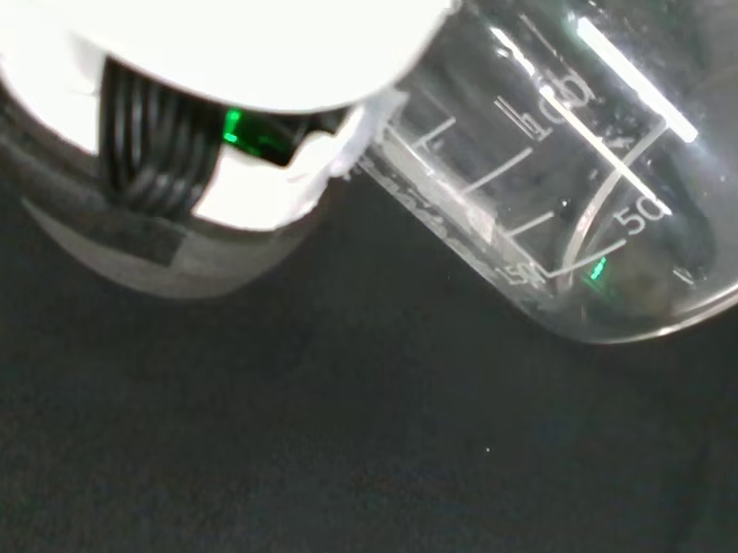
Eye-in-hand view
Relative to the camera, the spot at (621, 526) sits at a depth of 11.1 in.
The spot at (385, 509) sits 10.0 in from the camera.
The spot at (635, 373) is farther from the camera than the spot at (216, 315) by 1.9 in.
